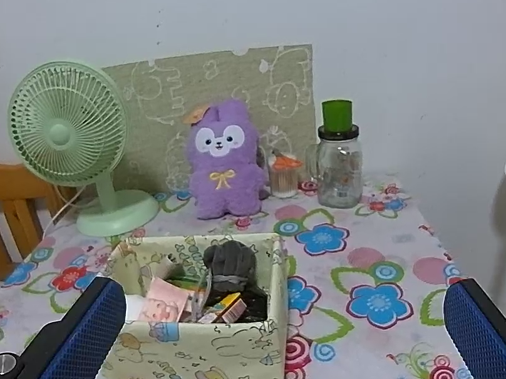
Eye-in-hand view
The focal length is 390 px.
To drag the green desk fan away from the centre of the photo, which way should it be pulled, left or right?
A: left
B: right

A

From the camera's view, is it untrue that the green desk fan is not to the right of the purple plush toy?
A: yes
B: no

B

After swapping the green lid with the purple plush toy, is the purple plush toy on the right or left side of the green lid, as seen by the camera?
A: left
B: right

B

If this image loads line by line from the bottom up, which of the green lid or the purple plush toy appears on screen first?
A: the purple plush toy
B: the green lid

A

